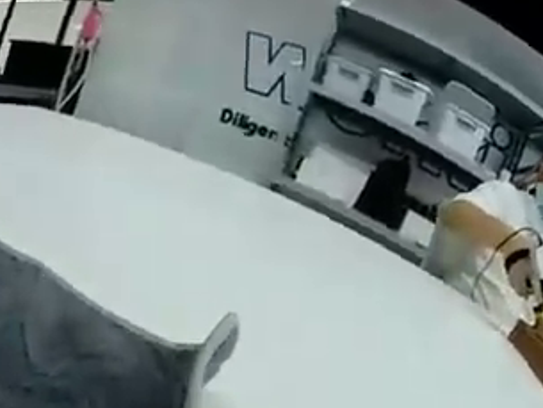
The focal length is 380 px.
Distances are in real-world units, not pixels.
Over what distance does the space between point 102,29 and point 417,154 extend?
2.490 metres

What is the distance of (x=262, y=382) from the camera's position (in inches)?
7.96

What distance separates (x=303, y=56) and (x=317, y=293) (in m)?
2.531

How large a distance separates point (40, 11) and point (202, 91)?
2470mm

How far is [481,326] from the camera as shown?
65.5cm

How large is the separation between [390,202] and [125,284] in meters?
2.237

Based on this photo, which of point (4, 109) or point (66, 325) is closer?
point (66, 325)

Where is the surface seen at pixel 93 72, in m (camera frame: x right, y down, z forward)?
(-1.290, -1.099, 2.588)

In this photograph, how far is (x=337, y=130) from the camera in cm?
262.6

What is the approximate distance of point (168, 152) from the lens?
3.262 feet

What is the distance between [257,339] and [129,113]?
2.723m

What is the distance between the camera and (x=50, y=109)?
2.539 m

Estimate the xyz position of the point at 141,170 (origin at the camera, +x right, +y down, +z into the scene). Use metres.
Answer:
(-0.224, -0.065, 0.636)

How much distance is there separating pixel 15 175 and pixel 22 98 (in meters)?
2.522

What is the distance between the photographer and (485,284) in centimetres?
88.9

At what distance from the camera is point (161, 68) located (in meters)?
2.605

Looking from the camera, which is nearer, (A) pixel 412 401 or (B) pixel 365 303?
(A) pixel 412 401

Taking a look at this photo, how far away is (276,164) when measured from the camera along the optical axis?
8.778 feet

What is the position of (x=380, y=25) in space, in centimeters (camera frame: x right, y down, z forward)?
(69.5, -108.1, 202.4)

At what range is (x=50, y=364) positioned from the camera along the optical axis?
135mm

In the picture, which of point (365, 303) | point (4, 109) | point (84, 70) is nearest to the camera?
point (365, 303)

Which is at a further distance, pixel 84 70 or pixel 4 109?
pixel 84 70

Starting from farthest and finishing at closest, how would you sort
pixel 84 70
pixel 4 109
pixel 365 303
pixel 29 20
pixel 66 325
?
pixel 29 20, pixel 84 70, pixel 4 109, pixel 365 303, pixel 66 325
